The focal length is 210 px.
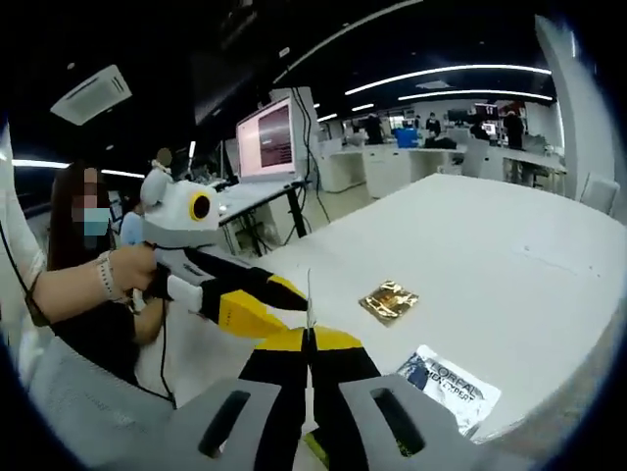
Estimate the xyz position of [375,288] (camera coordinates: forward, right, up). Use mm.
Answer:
(298, 99, -80)

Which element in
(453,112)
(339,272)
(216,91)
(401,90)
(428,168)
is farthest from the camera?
(401,90)

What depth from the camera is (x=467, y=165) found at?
4.697 feet

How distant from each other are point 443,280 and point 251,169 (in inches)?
26.33

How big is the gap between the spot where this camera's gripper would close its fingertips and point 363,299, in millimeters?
173

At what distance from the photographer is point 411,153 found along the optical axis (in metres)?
2.106

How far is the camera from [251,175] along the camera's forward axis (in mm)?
698

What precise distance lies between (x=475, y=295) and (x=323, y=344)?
0.262m

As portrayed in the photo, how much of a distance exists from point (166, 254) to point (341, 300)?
23.8 cm

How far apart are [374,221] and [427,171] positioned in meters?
2.357

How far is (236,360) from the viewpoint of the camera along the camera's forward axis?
225 mm

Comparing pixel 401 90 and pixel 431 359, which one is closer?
pixel 431 359

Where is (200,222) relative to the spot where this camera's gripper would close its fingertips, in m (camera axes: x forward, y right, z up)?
(0.054, -0.119, 0.069)

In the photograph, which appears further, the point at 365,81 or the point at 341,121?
the point at 341,121

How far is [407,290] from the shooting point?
0.898 ft

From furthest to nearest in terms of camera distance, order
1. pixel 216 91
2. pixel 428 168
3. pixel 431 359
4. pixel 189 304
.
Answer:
pixel 428 168 → pixel 216 91 → pixel 431 359 → pixel 189 304

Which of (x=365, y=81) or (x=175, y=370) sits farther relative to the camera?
(x=365, y=81)

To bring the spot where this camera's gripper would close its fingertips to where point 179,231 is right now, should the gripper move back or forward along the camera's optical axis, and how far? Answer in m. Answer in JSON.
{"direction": "forward", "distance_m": 0.034}

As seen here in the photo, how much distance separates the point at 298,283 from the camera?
1.178 feet

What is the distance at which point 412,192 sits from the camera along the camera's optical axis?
666 mm

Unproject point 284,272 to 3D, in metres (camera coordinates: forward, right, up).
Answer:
(0.400, -0.050, -0.070)

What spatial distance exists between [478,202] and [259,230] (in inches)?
79.67

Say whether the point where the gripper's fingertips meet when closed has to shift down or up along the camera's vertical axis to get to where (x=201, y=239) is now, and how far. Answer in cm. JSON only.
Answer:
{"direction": "up", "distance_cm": 5.2}

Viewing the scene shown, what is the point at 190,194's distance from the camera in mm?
165

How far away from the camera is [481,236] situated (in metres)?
0.327

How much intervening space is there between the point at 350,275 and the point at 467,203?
45.5 cm

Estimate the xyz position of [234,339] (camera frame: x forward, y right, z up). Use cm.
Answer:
(26.2, -11.0, -14.9)
